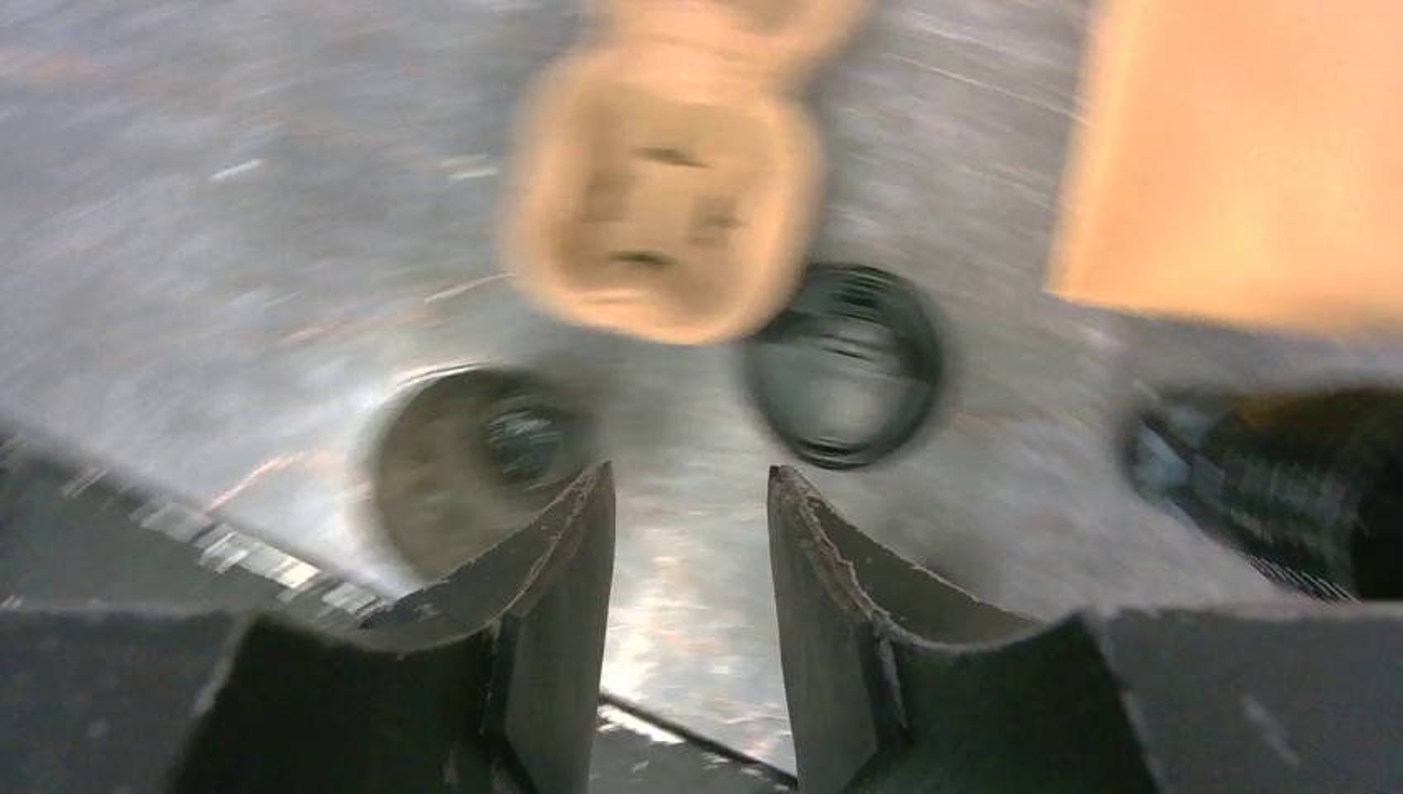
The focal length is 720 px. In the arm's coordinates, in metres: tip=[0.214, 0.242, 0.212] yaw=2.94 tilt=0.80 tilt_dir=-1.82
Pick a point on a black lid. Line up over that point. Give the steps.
Black lid: at (844, 359)
Spot straight below the gripper: (674, 396)
Gap right in the picture ≈ 0.079 m
Gap up in the picture ≈ 0.019 m
Picture right, in the arm's axes = (cos(yaw), sin(yaw)) = (cos(2.94), sin(2.94)) = (-0.980, 0.200)
Picture up, in the arm's axes = (-sin(yaw), cos(yaw)) = (-0.200, -0.980)
Move = gap right · picture right + gap up · picture up = 0.079 · (-0.980, 0.200) + 0.019 · (-0.200, -0.980) = (-0.081, -0.003) m
Target = tip + move = (0.214, 0.242) + (-0.081, -0.003) = (0.133, 0.239) m
Length of the move = √((-0.081)² + (-0.003)²) = 0.081 m
Lined up already (within 0.02 m)? 0.081 ≥ 0.02, so no
